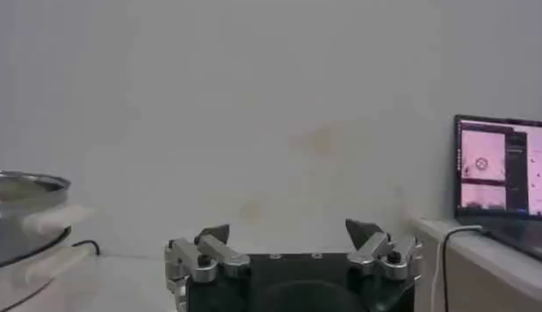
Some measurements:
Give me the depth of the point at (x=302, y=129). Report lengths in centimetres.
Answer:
Around 67.6 centimetres
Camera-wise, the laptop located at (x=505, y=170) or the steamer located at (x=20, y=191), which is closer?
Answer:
The steamer
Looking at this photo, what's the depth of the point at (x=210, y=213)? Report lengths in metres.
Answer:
Around 0.687 metres
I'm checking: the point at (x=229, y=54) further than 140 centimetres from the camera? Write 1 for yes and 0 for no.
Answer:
0
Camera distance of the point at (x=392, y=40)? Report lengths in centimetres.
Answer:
Around 66.9 centimetres
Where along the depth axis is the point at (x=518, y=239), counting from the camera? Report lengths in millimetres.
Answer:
Around 498 millimetres
